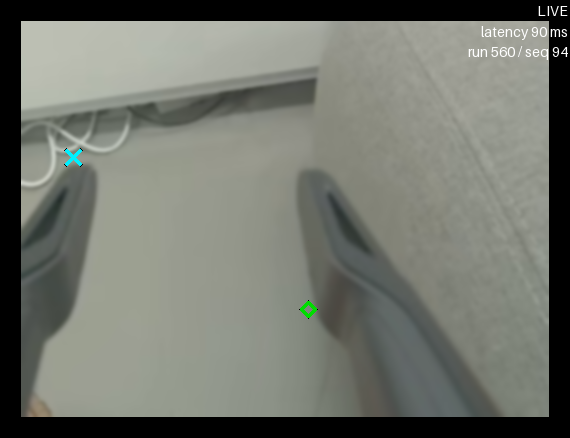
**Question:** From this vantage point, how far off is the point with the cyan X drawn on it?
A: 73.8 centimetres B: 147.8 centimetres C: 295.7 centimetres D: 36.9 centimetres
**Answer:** A

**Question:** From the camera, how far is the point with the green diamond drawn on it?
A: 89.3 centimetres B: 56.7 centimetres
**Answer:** B

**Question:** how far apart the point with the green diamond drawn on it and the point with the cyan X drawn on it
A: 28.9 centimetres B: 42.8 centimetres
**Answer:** B

